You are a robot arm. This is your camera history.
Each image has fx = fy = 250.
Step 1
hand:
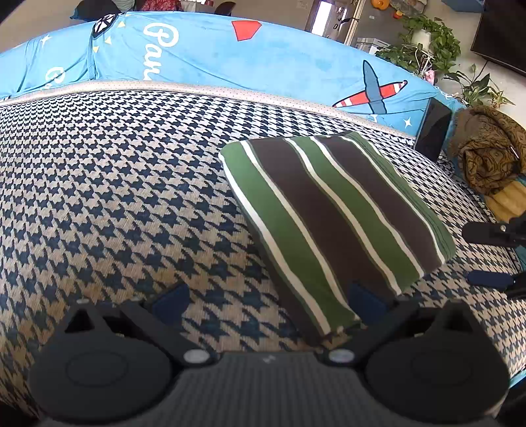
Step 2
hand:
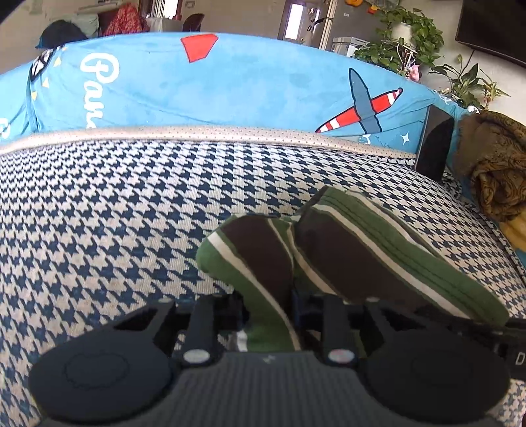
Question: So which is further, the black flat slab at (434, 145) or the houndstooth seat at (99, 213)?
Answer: the black flat slab

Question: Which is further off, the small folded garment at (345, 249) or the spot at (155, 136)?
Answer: the spot at (155, 136)

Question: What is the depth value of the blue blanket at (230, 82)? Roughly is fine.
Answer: about 34 centimeters

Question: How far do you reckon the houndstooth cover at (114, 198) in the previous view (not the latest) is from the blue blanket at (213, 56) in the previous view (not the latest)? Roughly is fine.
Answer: about 37 centimeters

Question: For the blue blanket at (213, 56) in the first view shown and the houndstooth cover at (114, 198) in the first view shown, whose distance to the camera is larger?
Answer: the blue blanket

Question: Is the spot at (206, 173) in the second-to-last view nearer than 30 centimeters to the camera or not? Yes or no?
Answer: yes

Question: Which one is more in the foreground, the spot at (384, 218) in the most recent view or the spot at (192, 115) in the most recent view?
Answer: the spot at (384, 218) in the most recent view

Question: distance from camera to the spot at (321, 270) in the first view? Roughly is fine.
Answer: about 17 centimeters

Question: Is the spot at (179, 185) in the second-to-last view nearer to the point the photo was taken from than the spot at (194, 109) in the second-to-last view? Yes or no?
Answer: yes

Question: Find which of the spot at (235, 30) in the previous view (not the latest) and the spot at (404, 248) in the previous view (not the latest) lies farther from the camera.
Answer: the spot at (235, 30) in the previous view (not the latest)

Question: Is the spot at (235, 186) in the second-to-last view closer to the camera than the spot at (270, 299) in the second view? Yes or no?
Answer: no

